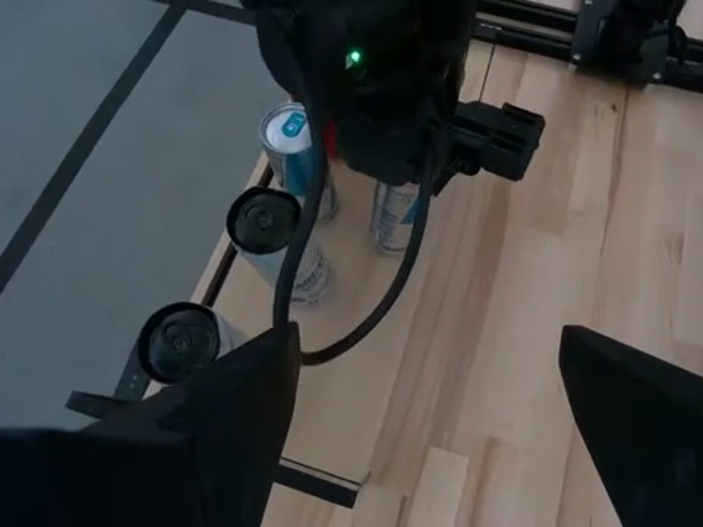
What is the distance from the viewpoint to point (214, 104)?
1.70 meters

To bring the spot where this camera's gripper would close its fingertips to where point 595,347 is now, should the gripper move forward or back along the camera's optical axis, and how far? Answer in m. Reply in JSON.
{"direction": "back", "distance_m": 0.018}

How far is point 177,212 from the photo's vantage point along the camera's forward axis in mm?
1539

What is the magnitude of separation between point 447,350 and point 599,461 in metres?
0.42

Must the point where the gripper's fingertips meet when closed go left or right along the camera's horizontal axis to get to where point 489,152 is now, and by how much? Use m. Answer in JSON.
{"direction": "right", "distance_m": 0.073}

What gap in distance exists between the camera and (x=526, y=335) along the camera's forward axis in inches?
19.56

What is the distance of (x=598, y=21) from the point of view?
1.984ft

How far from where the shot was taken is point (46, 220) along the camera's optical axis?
157.4cm

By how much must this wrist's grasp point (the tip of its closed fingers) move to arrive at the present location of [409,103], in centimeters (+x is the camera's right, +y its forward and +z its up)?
(1.4, 17.5, 11.6)

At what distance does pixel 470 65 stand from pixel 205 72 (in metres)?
1.37

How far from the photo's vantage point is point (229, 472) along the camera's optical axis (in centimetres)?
6.9

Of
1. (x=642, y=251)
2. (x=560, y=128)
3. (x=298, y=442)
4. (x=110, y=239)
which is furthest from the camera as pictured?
(x=110, y=239)

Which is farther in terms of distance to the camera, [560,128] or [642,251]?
[560,128]

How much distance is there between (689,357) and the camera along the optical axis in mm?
472

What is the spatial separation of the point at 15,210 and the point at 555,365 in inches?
67.35

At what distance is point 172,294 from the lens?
4.709 ft

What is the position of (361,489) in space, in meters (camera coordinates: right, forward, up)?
(0.010, 0.455, -0.219)

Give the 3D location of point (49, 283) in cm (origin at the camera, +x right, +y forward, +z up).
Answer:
(-88.7, 148.8, -5.9)

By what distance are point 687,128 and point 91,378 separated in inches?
58.01

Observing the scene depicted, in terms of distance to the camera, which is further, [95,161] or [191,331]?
[95,161]

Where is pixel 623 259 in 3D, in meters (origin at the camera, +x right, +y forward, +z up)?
(0.316, 0.520, 0.004)

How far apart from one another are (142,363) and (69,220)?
1.47 m

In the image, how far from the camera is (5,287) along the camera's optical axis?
1495 millimetres

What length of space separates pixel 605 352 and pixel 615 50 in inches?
25.90

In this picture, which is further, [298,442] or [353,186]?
[353,186]

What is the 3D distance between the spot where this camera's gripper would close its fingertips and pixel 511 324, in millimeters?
427

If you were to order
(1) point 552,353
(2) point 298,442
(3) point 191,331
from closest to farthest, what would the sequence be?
(3) point 191,331 → (2) point 298,442 → (1) point 552,353
